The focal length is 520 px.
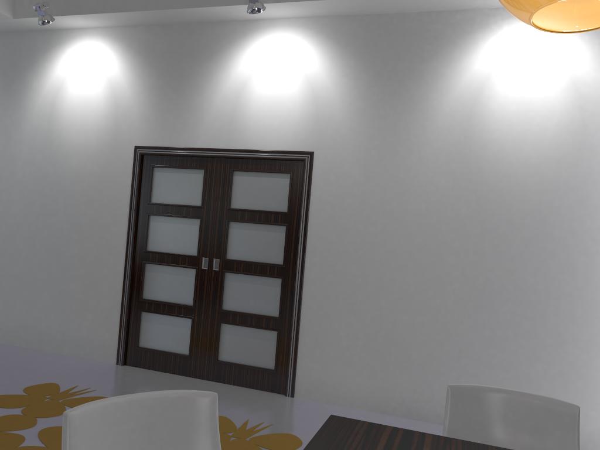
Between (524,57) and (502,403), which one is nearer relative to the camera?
(502,403)

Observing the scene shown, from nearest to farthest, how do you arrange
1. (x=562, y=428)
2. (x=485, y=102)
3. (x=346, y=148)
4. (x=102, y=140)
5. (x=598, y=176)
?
(x=562, y=428) → (x=598, y=176) → (x=485, y=102) → (x=346, y=148) → (x=102, y=140)

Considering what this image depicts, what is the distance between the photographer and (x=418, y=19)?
4.13m

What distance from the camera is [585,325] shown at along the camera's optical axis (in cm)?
369

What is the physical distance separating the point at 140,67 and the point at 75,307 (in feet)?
7.81

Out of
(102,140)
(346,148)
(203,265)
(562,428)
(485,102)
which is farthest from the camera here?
(102,140)

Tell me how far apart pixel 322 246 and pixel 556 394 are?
204 cm

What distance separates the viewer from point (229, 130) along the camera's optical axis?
4598 millimetres

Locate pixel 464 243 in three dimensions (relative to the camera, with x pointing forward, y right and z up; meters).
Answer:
(3.96, 1.26, -0.14)

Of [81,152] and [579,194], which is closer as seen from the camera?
[579,194]

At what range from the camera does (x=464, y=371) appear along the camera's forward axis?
12.9ft

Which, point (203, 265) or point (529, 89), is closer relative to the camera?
point (529, 89)

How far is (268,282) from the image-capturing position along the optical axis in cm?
448

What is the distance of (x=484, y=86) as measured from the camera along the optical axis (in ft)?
13.0

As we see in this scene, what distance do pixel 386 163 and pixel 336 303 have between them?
47.5 inches

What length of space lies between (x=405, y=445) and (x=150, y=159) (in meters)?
3.94

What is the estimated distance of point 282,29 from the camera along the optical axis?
4476 millimetres

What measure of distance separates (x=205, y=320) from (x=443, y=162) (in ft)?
8.02

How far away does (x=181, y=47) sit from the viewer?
4775mm

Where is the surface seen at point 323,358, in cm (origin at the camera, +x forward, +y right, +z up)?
(427, 19, -110)

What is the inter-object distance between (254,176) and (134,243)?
133cm

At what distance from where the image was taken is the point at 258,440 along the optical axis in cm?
340

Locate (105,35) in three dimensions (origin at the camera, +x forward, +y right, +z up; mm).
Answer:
(5040, -1890, 1839)
